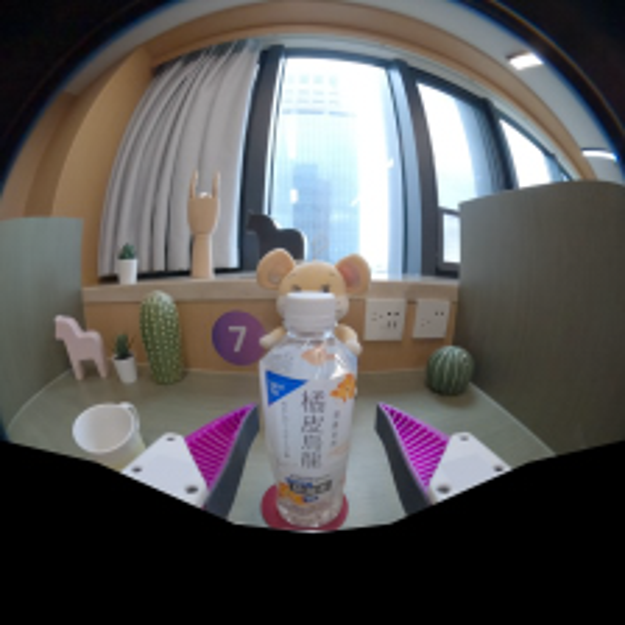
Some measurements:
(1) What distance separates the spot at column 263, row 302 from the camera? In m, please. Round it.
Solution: 0.48 m.
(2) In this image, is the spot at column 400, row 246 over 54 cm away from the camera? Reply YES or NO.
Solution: YES.
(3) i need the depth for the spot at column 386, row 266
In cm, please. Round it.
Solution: 116 cm.
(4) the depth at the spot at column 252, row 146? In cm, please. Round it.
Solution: 84 cm.
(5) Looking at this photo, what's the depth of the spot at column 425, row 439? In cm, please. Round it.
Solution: 10 cm.
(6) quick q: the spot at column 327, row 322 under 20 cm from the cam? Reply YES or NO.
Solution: YES.
